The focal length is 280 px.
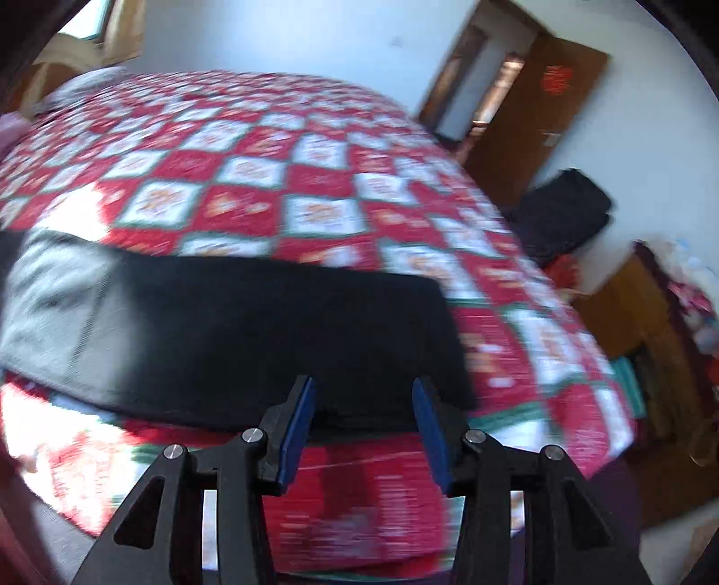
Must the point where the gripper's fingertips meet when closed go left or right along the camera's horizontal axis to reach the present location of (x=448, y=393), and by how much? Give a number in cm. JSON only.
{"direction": "right", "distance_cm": 5.1}

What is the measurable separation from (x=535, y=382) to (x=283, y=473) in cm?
19.0

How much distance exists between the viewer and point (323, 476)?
114 millimetres

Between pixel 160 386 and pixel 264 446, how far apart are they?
0.108 metres

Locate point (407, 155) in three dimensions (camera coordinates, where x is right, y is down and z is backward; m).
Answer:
(0.102, -0.350, -0.557)

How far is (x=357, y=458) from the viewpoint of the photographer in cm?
12.4

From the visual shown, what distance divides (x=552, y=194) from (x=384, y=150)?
1774mm

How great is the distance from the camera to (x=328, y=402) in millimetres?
144

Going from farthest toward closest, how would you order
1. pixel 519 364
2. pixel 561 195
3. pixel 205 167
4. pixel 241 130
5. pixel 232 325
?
1. pixel 561 195
2. pixel 241 130
3. pixel 205 167
4. pixel 519 364
5. pixel 232 325

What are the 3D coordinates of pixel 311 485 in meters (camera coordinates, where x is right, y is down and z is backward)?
(-0.024, 0.083, -0.110)

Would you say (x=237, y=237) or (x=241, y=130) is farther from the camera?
(x=241, y=130)

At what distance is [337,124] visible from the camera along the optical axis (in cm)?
56.3

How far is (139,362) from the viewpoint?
0.431 feet

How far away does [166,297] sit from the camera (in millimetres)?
166

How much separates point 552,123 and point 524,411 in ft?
8.199

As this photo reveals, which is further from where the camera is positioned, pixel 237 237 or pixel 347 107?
pixel 347 107

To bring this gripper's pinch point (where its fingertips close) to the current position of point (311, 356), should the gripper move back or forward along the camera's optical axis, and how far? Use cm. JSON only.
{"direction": "forward", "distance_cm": 3.3}

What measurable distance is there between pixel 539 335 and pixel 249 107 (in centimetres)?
70.5

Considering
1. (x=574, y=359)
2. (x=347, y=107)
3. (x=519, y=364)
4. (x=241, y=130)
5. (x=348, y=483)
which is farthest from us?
(x=347, y=107)

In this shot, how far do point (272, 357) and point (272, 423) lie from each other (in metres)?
0.080

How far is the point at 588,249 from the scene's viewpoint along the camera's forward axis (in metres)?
1.379

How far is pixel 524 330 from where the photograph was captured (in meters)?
0.215

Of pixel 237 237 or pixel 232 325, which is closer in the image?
pixel 232 325

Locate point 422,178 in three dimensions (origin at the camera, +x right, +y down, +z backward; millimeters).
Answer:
(117, -255, -488)

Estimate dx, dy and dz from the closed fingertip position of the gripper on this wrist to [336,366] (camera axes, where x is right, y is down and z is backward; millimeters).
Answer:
(-17, -3, -31)

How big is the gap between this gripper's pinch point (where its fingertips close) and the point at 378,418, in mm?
27

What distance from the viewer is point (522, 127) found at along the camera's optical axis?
175.1cm
